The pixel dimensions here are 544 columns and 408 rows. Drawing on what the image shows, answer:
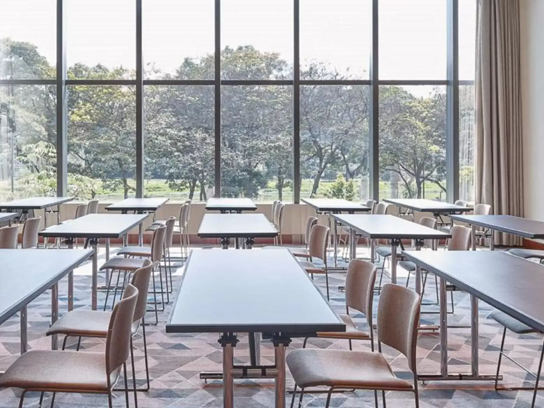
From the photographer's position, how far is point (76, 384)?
8.08 ft

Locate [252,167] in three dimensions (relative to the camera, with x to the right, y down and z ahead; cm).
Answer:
(-34, -62, 1028)

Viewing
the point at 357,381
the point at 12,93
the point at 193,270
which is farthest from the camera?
the point at 12,93

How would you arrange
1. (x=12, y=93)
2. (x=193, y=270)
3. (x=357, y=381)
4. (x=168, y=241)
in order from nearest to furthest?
(x=357, y=381) → (x=193, y=270) → (x=168, y=241) → (x=12, y=93)

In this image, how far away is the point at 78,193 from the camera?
1006 centimetres

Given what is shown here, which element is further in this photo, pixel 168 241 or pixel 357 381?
pixel 168 241

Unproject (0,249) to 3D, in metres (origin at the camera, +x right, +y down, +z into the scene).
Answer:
(-1.81, 0.31, 3.98)

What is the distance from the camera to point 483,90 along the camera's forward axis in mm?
9907

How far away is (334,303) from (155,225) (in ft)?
12.1

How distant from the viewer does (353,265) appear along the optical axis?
3622 millimetres

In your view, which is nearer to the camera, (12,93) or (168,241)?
(168,241)

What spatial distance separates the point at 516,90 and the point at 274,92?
3.76m

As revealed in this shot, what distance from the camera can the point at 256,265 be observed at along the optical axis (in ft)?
11.5

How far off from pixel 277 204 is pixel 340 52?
3.39 meters

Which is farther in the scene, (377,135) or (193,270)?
(377,135)

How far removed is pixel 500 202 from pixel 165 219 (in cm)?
527

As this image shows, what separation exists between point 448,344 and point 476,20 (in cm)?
671

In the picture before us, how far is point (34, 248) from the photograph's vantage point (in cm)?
519

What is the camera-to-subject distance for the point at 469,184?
1044cm

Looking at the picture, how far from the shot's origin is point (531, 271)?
134 inches

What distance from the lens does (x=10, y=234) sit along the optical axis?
4809mm

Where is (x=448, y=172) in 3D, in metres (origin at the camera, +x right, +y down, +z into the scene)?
(2.92, -0.54, 10.57)

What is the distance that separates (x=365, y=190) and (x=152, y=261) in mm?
6658
